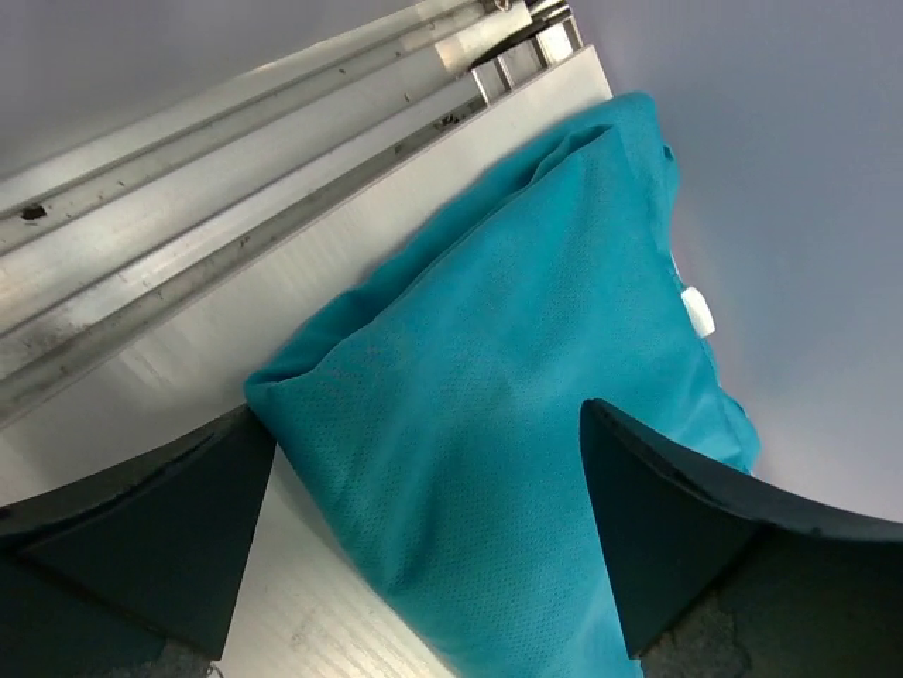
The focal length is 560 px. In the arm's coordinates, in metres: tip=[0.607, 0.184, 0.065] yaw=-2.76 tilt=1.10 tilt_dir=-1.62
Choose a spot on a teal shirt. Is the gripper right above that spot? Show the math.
Teal shirt: pixel (536, 311)
Spot straight below the gripper: (401, 406)
Offset right in the image ≈ 0.056 m
Offset up in the image ≈ 0.032 m
Image right, in the arm's axes = (cos(yaw), sin(yaw)) = (cos(-2.76), sin(-2.76)) = (-0.928, -0.372)
Image up, in the arm's axes = (-sin(yaw), cos(yaw)) = (0.372, -0.928)
Move = offset right × image right + offset up × image up = 0.056 × (-0.928, -0.372) + 0.032 × (0.372, -0.928) = (-0.040, -0.051) m
Target = tip + move = (0.607, 0.184) + (-0.040, -0.051) = (0.567, 0.133) m
Length of the move = √((-0.040)² + (-0.051)²) = 0.065 m
Lined up (within 0.02 m)? 0.065 ≥ 0.02, so no
